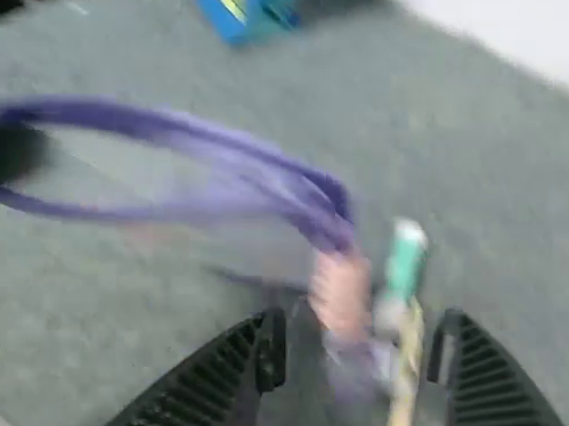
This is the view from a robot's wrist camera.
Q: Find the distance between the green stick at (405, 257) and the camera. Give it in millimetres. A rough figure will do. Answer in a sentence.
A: That's 338 mm.
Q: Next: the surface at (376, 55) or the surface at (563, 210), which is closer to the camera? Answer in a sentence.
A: The surface at (563, 210) sits closer.
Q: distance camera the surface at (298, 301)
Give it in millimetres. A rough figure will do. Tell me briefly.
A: Close to 336 mm.
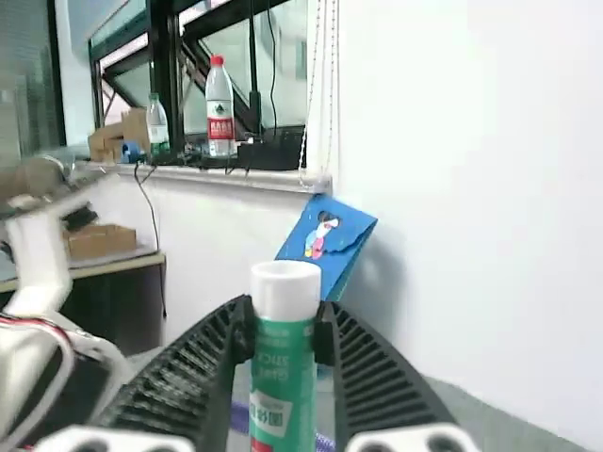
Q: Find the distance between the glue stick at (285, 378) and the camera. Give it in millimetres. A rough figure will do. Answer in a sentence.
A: That's 121 mm.
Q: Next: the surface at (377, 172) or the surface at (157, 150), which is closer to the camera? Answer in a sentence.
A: The surface at (377, 172) sits closer.
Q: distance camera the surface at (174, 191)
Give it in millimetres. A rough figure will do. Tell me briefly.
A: Close to 1192 mm.
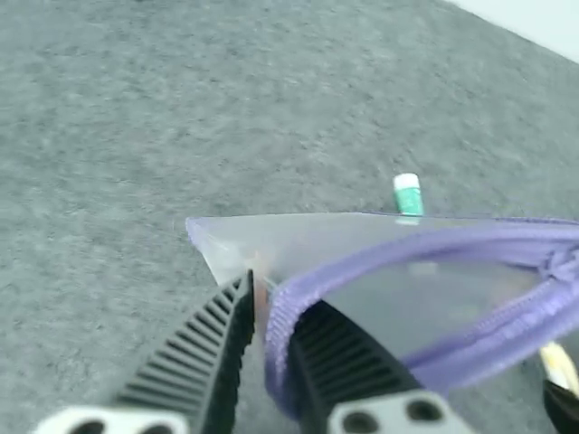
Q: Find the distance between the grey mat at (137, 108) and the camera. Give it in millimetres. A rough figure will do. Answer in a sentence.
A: That's 336 mm.
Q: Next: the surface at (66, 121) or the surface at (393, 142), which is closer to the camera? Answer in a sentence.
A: The surface at (66, 121) sits closer.
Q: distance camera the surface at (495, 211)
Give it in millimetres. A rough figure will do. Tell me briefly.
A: Close to 360 mm.
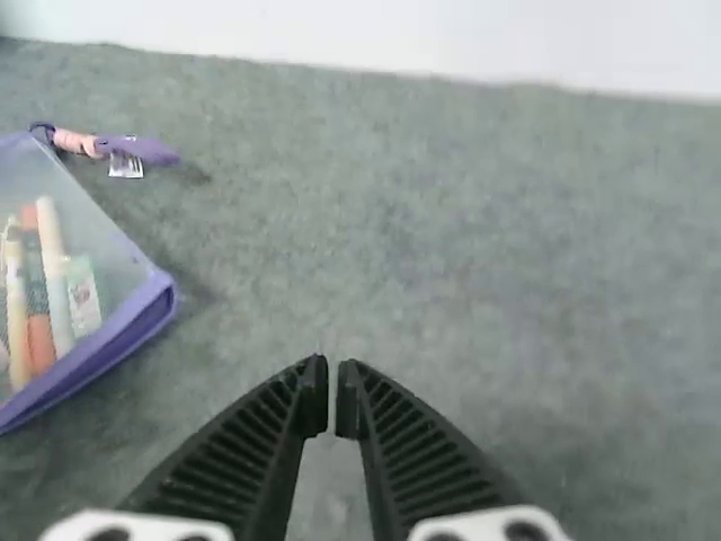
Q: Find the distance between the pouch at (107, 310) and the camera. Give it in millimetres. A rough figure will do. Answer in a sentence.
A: That's 300 mm.
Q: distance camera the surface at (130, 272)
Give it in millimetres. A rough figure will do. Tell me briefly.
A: Close to 320 mm.
